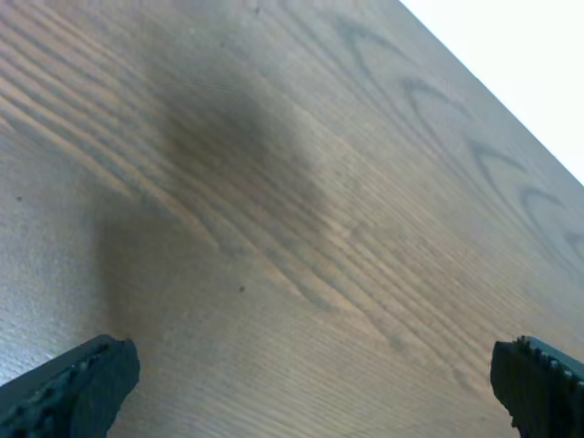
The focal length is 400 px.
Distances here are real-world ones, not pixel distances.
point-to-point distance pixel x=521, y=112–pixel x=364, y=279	344 millimeters
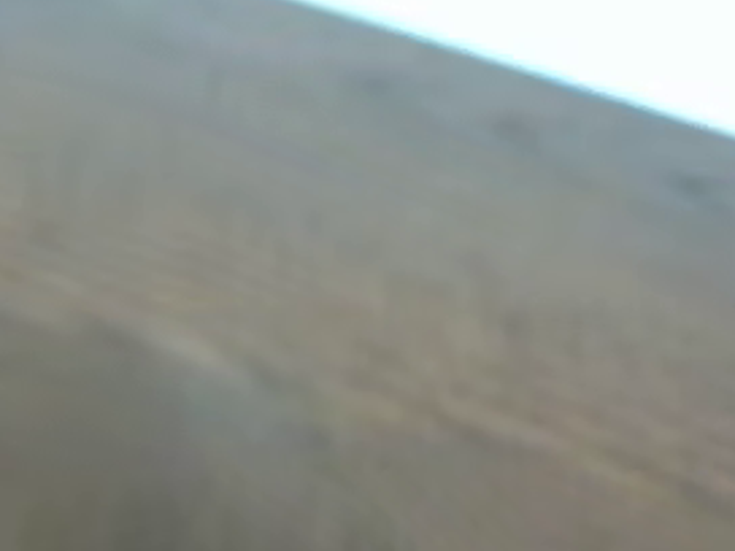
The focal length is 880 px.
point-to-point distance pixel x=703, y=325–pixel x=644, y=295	30 millimeters
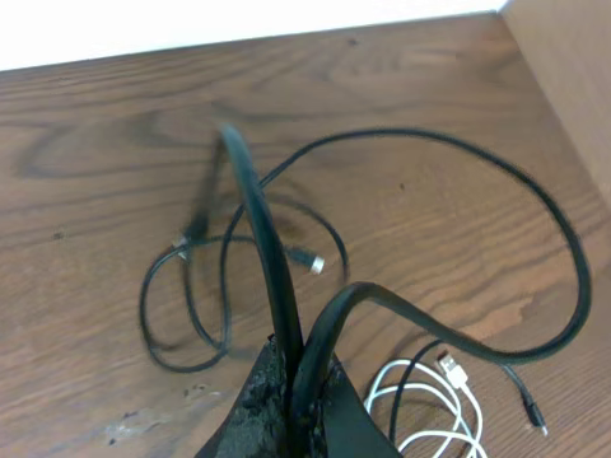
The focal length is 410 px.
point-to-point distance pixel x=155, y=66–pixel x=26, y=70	109 millimeters
